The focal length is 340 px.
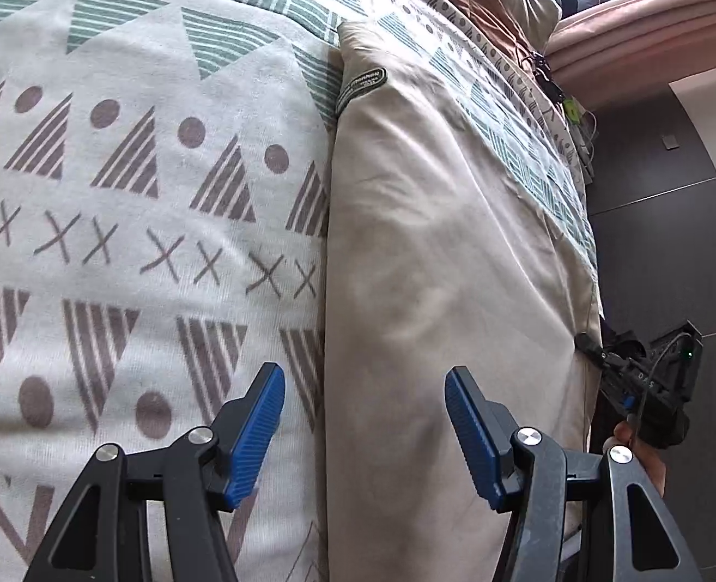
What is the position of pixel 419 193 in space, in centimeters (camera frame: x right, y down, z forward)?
(2.8, -4.5, 14.9)

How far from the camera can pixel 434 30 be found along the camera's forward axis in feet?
1.081

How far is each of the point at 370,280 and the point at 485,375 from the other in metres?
0.077

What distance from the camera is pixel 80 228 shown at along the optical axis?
8.3cm

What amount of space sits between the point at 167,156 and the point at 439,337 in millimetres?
132

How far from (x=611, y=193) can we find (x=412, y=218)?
5.584 feet

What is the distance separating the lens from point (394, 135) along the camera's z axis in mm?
153

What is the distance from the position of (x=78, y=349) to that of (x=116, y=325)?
0.016m

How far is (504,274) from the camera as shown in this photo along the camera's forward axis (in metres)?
0.180

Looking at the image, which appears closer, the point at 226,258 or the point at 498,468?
the point at 498,468

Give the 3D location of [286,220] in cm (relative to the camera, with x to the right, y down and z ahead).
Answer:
(-3.0, -3.0, 13.9)

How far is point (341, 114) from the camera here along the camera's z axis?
164 millimetres

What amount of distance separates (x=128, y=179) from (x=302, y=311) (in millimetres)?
88

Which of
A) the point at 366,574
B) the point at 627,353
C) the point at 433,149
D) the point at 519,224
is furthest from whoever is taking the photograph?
the point at 627,353

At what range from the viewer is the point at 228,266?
119mm

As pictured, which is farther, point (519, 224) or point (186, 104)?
point (519, 224)

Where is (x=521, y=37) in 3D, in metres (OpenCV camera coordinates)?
(0.403, -0.625, 0.584)

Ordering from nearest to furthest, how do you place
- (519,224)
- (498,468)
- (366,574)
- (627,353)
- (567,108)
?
(498,468)
(366,574)
(519,224)
(627,353)
(567,108)

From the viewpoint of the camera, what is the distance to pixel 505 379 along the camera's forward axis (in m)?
0.167

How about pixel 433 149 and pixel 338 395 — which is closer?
pixel 338 395

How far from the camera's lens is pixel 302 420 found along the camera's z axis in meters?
0.125

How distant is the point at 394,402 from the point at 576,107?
163.3 centimetres

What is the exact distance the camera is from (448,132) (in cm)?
18.3
